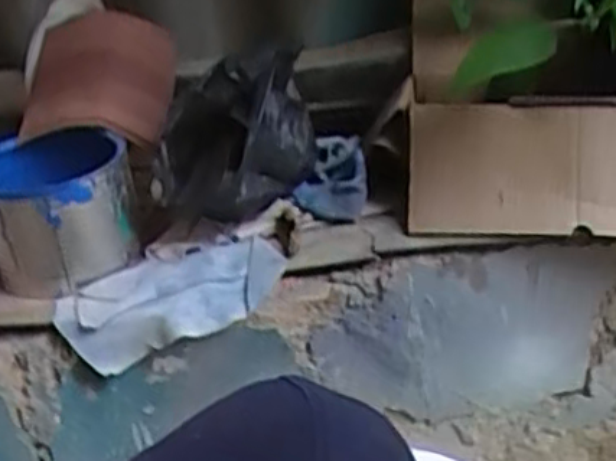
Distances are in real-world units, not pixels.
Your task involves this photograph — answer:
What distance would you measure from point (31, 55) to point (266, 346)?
0.483 meters

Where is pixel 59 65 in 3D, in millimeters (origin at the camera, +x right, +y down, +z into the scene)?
(-284, -189, 993)

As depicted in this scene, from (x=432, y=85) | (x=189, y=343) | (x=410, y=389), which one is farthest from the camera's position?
(x=432, y=85)

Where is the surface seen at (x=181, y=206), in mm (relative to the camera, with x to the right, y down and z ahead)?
(-135, -25, 924)

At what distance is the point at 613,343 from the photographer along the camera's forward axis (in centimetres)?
90.3

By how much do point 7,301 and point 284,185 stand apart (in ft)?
0.951

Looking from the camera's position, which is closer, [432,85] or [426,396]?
[426,396]

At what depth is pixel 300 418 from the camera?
15.22 inches

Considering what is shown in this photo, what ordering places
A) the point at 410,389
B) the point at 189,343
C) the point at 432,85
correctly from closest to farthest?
the point at 189,343 → the point at 410,389 → the point at 432,85

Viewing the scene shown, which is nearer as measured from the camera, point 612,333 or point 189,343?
point 189,343

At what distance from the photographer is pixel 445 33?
0.865 m

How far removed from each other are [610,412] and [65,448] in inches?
22.25

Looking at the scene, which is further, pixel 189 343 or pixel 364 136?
pixel 364 136

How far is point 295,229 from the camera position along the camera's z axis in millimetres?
857

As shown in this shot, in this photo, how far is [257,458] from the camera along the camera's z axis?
1.243ft

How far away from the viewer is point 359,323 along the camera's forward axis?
2.752 ft

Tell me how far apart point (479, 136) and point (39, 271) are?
0.443m

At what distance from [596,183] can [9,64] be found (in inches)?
27.36

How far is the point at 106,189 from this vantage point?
82.8 cm

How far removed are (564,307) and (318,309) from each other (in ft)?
0.832

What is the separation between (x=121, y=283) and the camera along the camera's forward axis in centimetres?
83.8

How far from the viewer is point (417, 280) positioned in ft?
2.750

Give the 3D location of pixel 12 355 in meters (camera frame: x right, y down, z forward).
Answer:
(-0.274, 0.116, 0.805)
